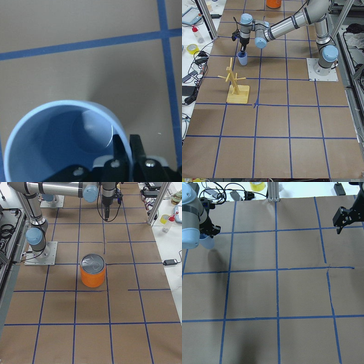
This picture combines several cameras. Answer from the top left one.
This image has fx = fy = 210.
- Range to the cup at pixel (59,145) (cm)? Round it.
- The cup at pixel (59,145) sits about 21 centimeters away.
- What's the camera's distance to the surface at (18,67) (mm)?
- Depth: 293 millimeters.
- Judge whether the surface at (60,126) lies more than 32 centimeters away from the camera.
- No
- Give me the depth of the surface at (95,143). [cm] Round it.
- Depth: 24 centimeters.
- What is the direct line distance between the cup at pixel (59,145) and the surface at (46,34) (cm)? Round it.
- Straight line: 15 centimeters.
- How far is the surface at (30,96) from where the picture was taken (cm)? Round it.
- Looks like 29 centimeters.
